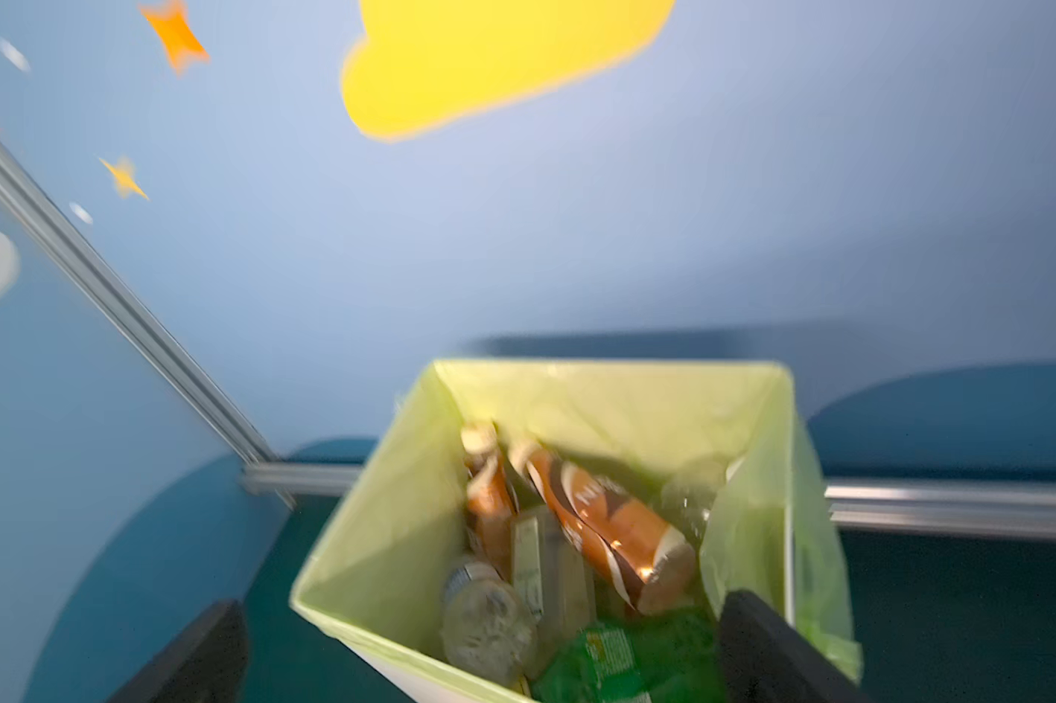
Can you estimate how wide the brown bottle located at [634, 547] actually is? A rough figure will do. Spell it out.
Fifty-seven millimetres

